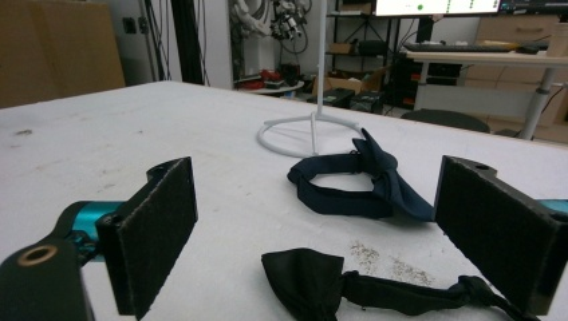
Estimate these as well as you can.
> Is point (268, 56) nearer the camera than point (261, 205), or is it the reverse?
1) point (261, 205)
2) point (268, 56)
1
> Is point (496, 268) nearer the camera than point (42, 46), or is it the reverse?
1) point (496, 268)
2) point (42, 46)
1
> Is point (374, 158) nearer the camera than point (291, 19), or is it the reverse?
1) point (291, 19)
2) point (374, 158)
2
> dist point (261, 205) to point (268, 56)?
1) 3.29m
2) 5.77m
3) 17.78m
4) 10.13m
1
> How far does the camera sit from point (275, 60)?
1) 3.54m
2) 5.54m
1
